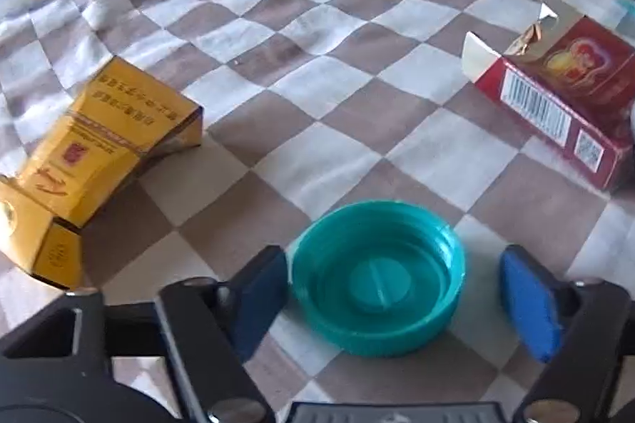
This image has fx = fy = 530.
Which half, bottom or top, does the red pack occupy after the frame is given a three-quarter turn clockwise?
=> top
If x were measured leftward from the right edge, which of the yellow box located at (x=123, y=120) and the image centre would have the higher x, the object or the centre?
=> the object
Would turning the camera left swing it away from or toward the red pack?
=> away from
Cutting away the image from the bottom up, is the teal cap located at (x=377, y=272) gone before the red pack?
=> yes
